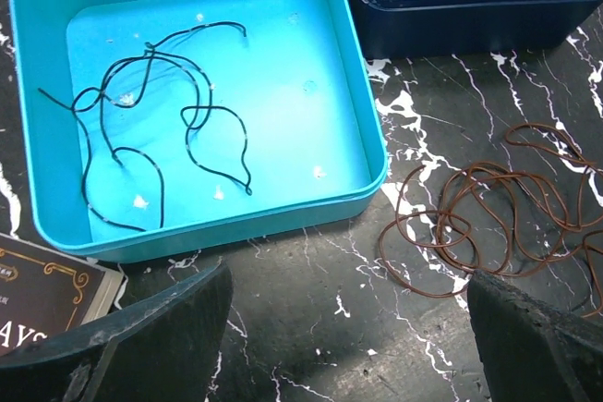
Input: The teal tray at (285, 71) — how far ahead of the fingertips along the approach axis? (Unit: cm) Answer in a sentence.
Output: The axial distance from the jaws to the teal tray at (285, 71) is 18.3 centimetres.
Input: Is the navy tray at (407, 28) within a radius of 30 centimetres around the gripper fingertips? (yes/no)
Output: Yes.
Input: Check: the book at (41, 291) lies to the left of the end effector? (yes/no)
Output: Yes.
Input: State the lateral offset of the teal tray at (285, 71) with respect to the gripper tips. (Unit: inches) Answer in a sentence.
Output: To be in line with the teal tray at (285, 71), the fingertips should slide 1.8 inches to the left.
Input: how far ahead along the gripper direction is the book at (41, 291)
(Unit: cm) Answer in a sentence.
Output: The axial distance from the jaws to the book at (41, 291) is 3.4 centimetres.
